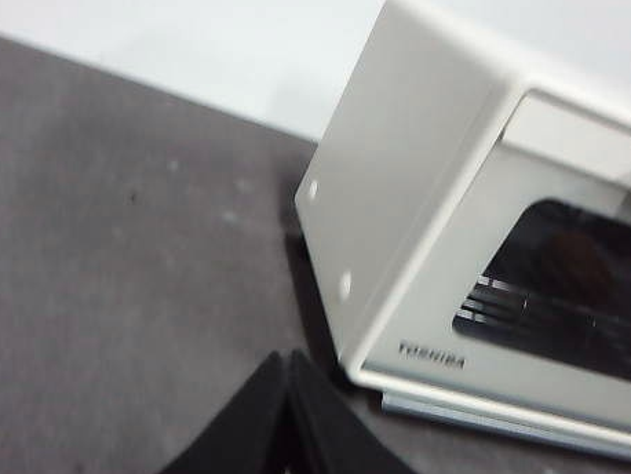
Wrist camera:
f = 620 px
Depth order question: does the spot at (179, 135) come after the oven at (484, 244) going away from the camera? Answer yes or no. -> yes
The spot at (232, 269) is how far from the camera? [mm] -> about 440 mm
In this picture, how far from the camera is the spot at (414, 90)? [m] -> about 0.352 m
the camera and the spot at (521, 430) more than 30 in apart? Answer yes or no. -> no
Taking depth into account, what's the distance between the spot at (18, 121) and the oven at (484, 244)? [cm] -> about 38.6 cm
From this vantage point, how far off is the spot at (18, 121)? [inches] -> about 19.6 in
